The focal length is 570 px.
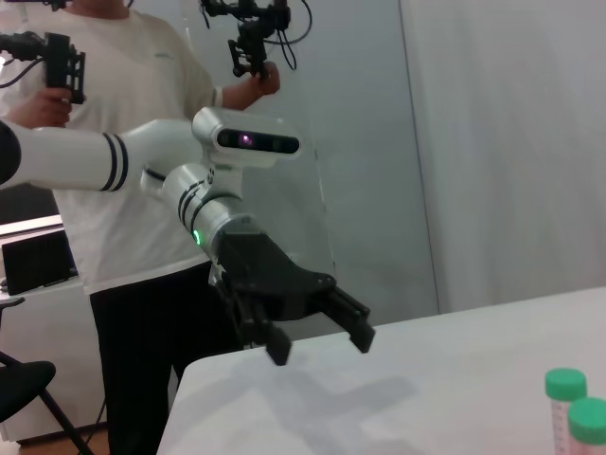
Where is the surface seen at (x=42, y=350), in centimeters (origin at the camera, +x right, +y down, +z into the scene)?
(-98.5, 44.7, 213.6)

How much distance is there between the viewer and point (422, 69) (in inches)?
74.36

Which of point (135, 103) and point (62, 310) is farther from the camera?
point (62, 310)

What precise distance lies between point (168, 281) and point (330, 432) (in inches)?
27.63

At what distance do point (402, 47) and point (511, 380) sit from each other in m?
1.632

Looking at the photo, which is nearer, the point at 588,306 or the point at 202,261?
the point at 588,306

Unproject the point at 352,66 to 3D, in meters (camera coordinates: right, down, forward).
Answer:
(0.151, -0.566, 2.004)

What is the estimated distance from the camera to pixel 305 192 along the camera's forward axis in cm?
204.1

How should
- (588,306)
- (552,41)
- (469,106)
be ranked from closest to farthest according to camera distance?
(588,306)
(552,41)
(469,106)

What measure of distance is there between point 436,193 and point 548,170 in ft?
2.510

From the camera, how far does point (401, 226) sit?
2120 millimetres

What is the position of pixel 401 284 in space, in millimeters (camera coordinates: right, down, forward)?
(345, 210, 2157)

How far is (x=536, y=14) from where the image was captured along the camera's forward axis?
1160 mm

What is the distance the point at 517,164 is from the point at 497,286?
0.395 metres

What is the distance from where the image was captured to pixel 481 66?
1.450 meters

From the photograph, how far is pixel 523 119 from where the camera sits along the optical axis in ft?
4.214

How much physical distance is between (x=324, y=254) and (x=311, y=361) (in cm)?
138.2

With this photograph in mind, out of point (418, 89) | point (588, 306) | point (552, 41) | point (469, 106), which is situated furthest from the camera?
point (418, 89)

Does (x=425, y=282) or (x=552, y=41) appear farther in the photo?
(x=425, y=282)

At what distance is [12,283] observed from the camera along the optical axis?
2.156 meters

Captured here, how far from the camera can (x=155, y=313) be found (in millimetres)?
1175

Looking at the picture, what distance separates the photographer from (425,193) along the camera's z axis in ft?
6.848

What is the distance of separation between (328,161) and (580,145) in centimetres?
105.9
